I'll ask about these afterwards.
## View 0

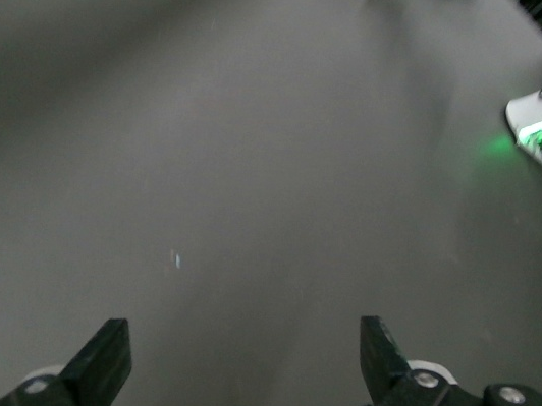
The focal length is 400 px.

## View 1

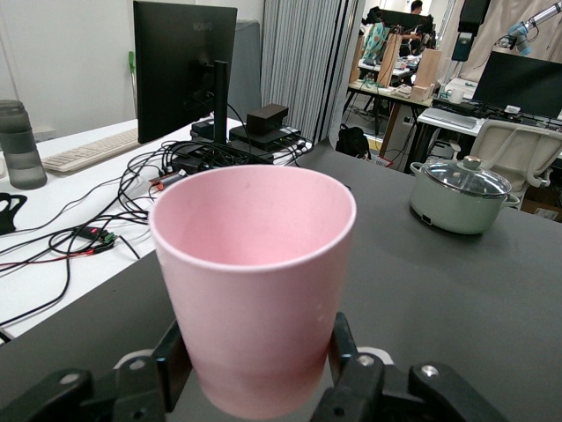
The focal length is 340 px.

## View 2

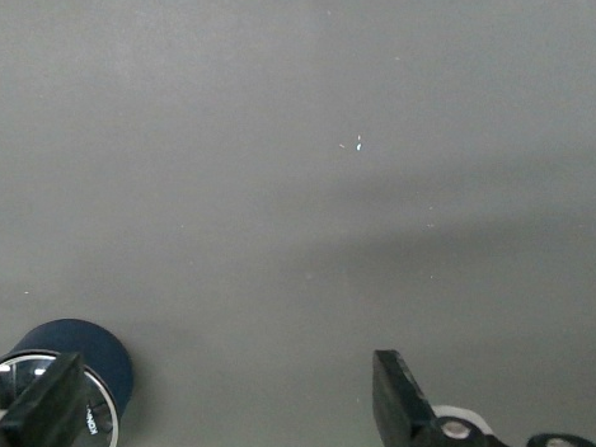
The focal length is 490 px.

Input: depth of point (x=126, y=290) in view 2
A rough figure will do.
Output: about 0.60 m
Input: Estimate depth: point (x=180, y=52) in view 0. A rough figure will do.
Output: about 0.60 m
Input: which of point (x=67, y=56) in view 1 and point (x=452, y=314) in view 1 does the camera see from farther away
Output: point (x=67, y=56) in view 1
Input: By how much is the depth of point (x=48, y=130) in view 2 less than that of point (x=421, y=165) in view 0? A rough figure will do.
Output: 0.27 m
